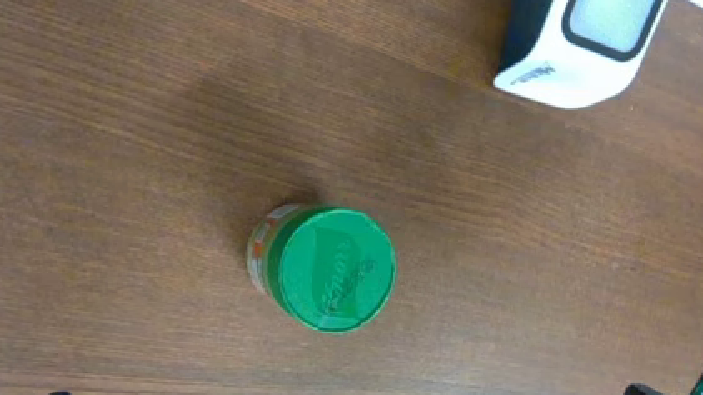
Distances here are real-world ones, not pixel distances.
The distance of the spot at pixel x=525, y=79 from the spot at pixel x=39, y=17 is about 12 inches.
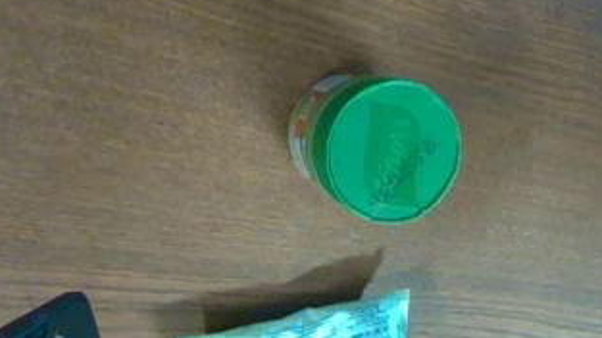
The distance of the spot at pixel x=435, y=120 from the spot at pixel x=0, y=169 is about 8 inches.
